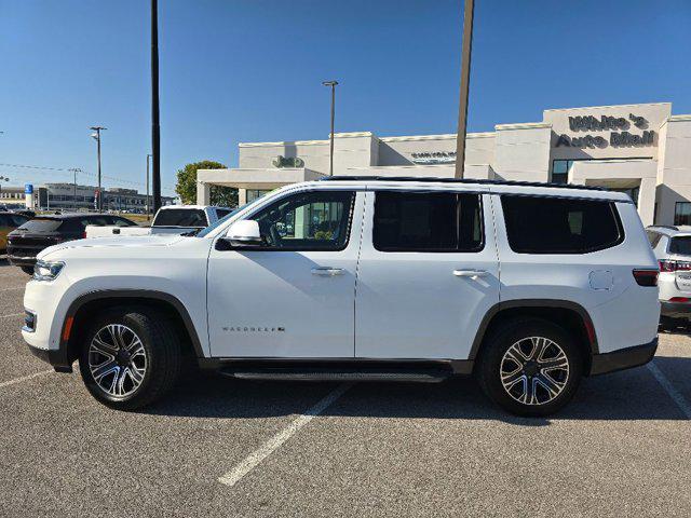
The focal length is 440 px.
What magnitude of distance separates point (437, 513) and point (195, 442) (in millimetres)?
1697

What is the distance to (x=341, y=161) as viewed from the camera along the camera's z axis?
37.4 metres

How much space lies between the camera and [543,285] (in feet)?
11.5

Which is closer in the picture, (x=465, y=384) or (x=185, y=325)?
(x=185, y=325)

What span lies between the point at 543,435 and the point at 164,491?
8.74ft

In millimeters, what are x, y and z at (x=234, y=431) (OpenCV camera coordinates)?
(-821, 1278, 3289)

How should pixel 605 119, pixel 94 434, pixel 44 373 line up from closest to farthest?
pixel 94 434
pixel 44 373
pixel 605 119

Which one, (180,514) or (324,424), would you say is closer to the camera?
(180,514)

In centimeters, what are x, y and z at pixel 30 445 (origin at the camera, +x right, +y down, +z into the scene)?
(-214, 127, 302)

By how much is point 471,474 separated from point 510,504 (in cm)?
33

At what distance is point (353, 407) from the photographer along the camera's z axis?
3766mm

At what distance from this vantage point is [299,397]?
3938mm

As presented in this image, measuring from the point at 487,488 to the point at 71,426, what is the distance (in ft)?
9.73

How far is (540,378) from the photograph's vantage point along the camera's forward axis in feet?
11.9

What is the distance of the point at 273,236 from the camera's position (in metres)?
3.63

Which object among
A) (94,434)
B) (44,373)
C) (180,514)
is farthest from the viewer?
(44,373)

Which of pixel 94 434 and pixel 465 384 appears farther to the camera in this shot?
pixel 465 384

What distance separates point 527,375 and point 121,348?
10.8ft

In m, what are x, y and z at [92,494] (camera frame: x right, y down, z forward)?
(-1.44, 1.35, 2.53)

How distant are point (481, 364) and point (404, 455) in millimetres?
1056

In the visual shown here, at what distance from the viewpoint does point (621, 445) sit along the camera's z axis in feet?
10.6

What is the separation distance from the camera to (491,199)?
3.64m

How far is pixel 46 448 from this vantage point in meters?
2.99
